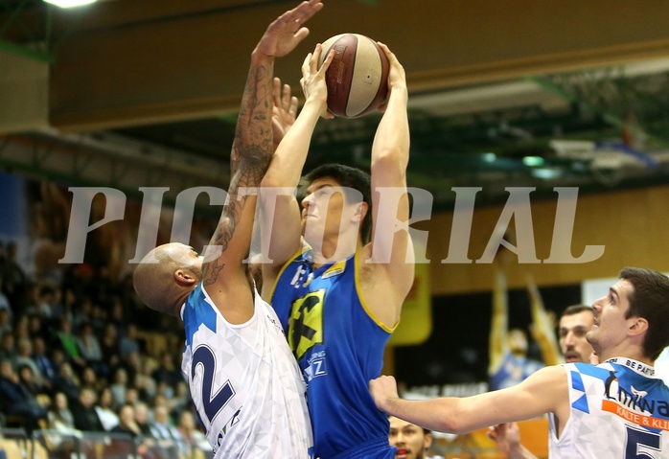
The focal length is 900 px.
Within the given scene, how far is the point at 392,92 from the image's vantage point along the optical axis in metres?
4.14

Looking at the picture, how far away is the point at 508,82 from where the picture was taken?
15.9 meters

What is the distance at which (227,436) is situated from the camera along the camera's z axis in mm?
3799

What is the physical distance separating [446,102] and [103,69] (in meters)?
7.21

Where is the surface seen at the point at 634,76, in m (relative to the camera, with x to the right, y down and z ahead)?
(5.25, -2.68, 15.78)

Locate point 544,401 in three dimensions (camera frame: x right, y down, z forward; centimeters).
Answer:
(87, 71, 372)

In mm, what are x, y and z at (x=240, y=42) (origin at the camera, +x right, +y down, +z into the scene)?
(-1150, -2277, 11008)

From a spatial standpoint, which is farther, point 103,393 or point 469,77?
point 103,393

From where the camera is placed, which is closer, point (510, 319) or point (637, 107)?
point (637, 107)

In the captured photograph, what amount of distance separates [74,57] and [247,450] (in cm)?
947

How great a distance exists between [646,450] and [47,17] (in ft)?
33.5

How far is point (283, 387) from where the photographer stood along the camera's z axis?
3822 millimetres

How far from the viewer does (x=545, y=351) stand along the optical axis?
20250 millimetres

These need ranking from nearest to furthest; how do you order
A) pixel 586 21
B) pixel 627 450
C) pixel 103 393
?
pixel 627 450, pixel 586 21, pixel 103 393

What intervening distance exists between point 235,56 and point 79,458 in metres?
5.00

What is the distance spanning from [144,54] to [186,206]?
7.68 m

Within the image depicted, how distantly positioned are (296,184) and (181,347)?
16777 mm

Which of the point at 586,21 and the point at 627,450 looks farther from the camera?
the point at 586,21

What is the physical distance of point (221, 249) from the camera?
3832 millimetres

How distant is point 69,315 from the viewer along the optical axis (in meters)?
17.1

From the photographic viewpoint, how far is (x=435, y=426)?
12.4 ft

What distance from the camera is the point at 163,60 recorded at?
454 inches

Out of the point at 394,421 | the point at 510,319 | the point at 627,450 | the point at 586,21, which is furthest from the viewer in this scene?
the point at 510,319
